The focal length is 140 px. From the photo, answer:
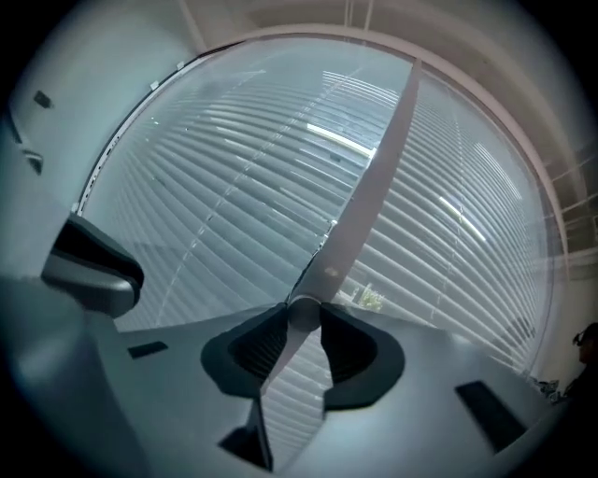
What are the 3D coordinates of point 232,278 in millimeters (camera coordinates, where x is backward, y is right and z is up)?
(-159, -83, -51)

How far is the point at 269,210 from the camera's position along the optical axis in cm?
17.5

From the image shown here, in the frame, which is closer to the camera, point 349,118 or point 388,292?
point 388,292

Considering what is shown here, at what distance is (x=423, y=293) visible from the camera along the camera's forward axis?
5.14 inches

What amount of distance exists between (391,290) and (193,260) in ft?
0.835

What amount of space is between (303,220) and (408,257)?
5.32 inches

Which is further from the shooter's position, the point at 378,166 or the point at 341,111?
the point at 341,111

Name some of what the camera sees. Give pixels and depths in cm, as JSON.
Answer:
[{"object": "small round knob", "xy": [304, 316], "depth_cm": 11.0}]

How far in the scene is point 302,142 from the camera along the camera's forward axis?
19.6cm

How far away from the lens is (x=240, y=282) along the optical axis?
0.157 meters

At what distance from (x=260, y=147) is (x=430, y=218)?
0.894 feet

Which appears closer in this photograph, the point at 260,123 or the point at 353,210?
the point at 353,210

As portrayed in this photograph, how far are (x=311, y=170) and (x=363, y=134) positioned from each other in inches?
4.35

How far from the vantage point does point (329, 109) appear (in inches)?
8.10

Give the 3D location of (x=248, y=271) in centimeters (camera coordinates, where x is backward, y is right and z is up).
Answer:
(-16.0, -6.2, -4.1)

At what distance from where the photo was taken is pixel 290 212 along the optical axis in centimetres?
17.2

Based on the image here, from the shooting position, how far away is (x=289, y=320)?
0.357 ft

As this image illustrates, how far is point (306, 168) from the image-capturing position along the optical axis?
0.184 metres
